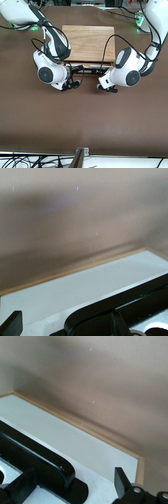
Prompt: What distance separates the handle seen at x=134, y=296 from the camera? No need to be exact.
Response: 16 centimetres

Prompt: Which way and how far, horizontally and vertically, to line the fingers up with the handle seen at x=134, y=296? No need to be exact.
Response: right by 7 centimetres, up by 2 centimetres

